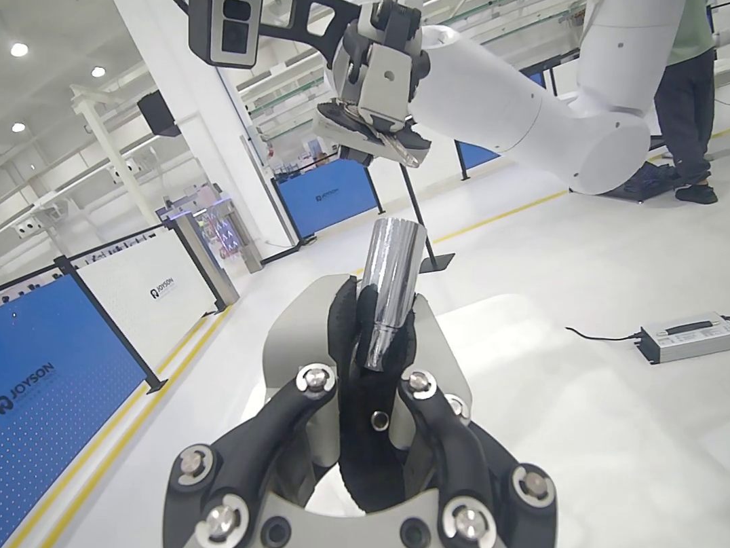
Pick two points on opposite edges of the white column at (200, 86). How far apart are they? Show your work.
Physical size: about 77.9 cm
Edge pixels: (167, 104), (220, 77)
Size in pixels = sqrt((220 - 167)^2 + (104 - 77)^2) = 59 px
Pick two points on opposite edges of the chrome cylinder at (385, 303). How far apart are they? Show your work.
Physical size: about 5.1 cm
Edge pixels: (371, 370), (403, 220)
Size in pixels = sqrt((403 - 371)^2 + (370 - 220)^2) = 153 px
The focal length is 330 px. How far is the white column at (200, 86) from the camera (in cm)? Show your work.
Distance from the camera = focal length * physical size / size in pixels = 330 * 77.9 / 59 = 435.7 cm
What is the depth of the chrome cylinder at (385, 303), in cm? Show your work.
Distance from the camera = focal length * physical size / size in pixels = 330 * 5.1 / 153 = 11.0 cm
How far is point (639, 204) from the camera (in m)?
2.077
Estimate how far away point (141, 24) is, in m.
3.575
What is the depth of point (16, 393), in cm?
166.0
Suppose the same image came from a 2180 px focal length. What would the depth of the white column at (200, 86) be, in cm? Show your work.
Distance from the camera = focal length * physical size / size in pixels = 2180 * 77.9 / 59 = 2878.3 cm
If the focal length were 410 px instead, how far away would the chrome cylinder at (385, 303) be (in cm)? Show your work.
Distance from the camera = focal length * physical size / size in pixels = 410 * 5.1 / 153 = 13.7 cm
